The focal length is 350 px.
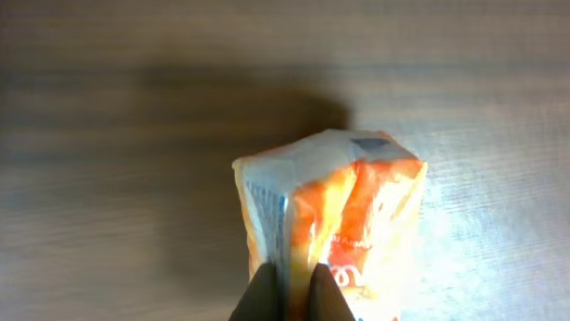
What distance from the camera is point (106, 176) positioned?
10.2 cm

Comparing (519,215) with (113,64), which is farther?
(519,215)

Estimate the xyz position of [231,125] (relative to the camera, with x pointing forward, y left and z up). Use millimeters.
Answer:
(105, 16, 10)

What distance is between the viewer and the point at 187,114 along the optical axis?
3.99 inches

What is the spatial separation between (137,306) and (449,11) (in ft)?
0.453

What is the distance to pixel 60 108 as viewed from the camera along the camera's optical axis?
0.307 ft

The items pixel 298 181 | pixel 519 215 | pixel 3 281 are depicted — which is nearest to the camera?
pixel 298 181

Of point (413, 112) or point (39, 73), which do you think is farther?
point (413, 112)

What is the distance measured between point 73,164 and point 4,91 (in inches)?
0.95

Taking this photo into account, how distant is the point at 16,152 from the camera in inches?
3.73

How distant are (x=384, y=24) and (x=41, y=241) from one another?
0.120 metres

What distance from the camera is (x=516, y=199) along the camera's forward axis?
5.47 inches

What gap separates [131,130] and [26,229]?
0.137ft

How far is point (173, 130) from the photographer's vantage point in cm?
10.2

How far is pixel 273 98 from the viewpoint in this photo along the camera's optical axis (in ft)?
0.345

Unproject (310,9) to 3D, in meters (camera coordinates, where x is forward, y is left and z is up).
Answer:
(0.099, -0.007, 0.043)

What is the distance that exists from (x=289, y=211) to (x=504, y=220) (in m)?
0.106

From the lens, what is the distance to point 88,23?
0.291 feet

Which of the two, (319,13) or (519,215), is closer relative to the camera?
(319,13)

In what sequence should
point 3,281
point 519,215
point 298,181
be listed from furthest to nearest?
point 519,215 → point 3,281 → point 298,181

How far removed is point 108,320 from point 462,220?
0.432 feet

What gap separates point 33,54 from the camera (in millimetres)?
88

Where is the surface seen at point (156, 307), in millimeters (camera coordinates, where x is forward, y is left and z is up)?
(119, 43, -49)
